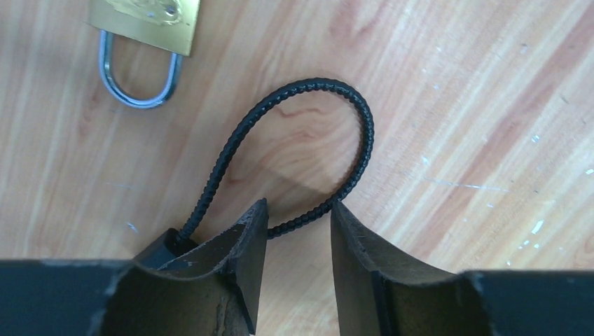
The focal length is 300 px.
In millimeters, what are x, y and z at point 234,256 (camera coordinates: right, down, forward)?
(-18, 23, 80)

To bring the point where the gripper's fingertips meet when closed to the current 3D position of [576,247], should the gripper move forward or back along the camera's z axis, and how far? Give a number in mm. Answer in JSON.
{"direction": "forward", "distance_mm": 27}

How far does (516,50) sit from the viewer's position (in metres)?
0.133

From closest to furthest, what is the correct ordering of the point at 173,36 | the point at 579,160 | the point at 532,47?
the point at 173,36
the point at 532,47
the point at 579,160

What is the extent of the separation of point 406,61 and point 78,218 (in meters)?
0.172

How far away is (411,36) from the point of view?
128mm

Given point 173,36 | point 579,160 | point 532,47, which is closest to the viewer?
point 173,36

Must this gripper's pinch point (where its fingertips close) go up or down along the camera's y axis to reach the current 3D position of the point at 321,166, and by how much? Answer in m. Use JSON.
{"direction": "up", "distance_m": 0.020}

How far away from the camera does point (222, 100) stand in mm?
132

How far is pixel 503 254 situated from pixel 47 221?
0.245m

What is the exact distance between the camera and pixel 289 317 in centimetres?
18.1

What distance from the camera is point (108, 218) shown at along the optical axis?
5.86 inches

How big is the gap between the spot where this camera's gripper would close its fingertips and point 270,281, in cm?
5.2

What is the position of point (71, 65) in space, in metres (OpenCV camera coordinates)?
(-0.095, -0.043, 0.123)

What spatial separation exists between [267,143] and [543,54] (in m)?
0.131

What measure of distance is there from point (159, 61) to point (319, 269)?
13.0cm

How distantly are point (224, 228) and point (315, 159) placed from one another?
59 mm

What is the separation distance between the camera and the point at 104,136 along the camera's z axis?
0.439ft

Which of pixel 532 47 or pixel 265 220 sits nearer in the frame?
pixel 265 220

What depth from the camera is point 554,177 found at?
0.158 meters

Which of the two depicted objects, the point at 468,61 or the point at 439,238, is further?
the point at 439,238

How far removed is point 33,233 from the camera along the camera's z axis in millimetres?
149

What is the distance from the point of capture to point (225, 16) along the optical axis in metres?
0.120

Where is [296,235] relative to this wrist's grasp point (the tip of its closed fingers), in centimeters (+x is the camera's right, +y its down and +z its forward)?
(-0.2, 1.7, 1.1)

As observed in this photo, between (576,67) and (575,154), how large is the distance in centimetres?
4.5

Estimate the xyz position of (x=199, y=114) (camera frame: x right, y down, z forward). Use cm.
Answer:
(-4.5, -2.5, 13.4)

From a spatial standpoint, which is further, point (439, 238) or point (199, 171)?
point (439, 238)
